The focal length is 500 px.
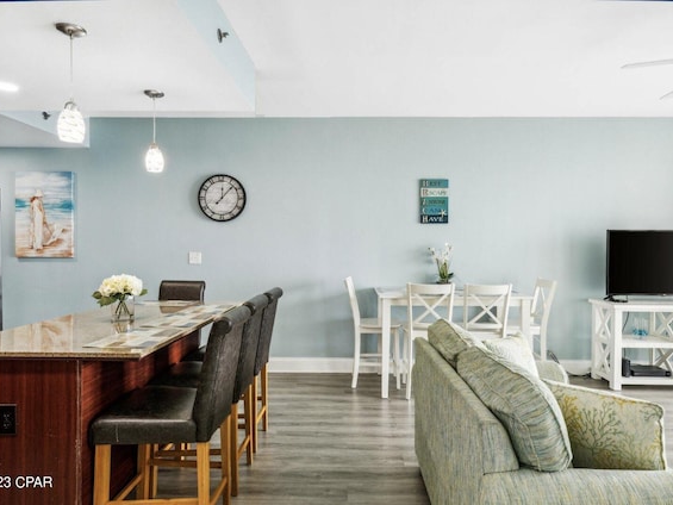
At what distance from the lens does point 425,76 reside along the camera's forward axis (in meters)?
3.90

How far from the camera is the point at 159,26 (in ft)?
7.92

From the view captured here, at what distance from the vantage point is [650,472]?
143 cm

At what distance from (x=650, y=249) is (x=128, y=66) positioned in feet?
15.2

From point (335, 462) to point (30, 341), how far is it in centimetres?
172

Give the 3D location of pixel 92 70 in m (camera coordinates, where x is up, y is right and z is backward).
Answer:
(1.08, -1.45, -3.03)

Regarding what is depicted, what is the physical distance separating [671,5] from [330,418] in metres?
3.32

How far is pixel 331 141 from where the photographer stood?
16.8 ft

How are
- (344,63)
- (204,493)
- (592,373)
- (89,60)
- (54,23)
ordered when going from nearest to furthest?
(204,493) → (54,23) → (89,60) → (344,63) → (592,373)

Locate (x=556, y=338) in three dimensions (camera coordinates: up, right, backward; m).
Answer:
(-0.87, 2.23, -5.04)

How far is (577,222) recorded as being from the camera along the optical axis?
16.5ft

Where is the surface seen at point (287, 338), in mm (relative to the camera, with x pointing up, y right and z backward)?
(-880, -495, -5151)

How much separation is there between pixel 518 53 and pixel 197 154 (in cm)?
321

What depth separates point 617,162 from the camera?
5008mm

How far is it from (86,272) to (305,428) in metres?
3.07

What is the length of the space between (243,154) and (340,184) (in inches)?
40.4

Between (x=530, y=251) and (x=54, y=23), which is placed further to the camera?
(x=530, y=251)

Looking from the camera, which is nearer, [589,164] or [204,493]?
[204,493]

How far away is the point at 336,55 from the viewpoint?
3499 millimetres

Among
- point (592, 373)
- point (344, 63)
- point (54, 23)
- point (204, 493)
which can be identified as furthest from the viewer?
point (592, 373)

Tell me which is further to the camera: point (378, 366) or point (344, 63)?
point (378, 366)

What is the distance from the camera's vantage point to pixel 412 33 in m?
3.13

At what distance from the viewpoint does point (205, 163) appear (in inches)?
203
